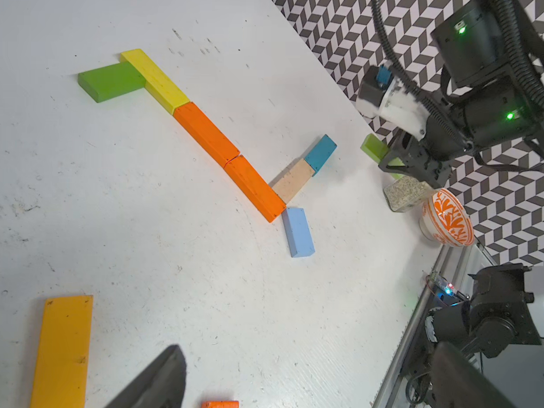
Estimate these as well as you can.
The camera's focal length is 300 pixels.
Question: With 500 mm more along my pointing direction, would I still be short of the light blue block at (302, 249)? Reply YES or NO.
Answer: NO

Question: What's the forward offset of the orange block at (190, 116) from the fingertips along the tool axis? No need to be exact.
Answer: 31 cm

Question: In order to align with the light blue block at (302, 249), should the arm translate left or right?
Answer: right

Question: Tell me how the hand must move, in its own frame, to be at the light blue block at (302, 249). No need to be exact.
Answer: 1 cm to the right; 16 cm down; 24 cm forward

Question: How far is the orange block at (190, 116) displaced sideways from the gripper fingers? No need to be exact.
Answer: 13 cm to the left

